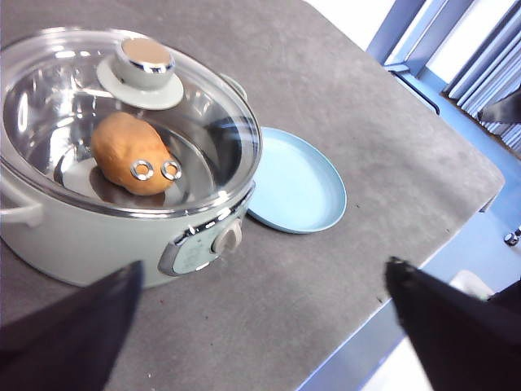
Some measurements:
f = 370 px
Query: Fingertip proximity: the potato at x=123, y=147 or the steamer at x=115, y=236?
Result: It's the steamer that's closer.
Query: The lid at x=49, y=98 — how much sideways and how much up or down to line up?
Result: 21.0 cm to the left and 3.5 cm up, then it's aligned.
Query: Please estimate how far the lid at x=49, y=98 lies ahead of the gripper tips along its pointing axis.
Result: 25.5 cm or so.
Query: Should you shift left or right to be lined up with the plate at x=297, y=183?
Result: Right, no doubt.
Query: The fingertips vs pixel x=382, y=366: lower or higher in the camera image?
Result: In the camera image, the fingertips appear higher than pixel x=382, y=366.
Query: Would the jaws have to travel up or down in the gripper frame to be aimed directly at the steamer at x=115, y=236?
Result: For pointing at the steamer at x=115, y=236, the required vertical shift in the gripper frame is down.
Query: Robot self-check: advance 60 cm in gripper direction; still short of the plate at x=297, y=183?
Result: Nope.
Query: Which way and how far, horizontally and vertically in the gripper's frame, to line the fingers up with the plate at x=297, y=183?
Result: The alignment correction needed for the plate at x=297, y=183 in the tool frame is 4.8 cm to the right and 10.9 cm down.
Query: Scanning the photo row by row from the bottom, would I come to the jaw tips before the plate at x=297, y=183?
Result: Yep.
